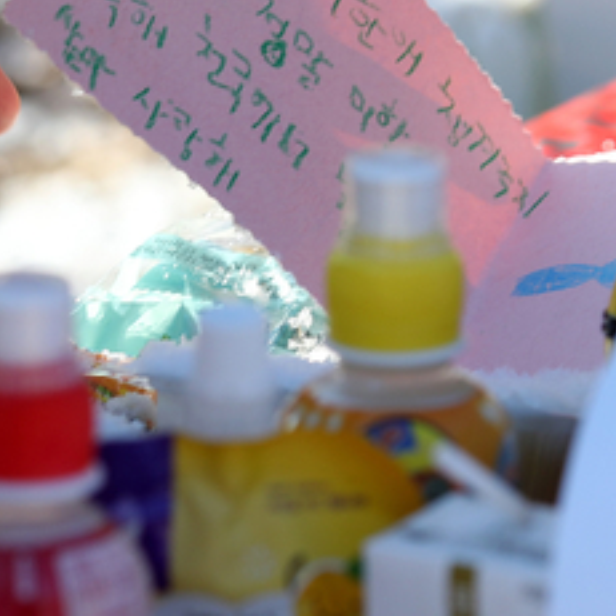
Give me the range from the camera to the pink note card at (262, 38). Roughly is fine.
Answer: roughly 79cm
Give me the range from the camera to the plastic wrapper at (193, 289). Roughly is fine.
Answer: roughly 84cm
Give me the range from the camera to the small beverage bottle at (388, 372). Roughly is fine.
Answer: roughly 61cm
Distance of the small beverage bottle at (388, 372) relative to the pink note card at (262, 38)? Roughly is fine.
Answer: roughly 20cm
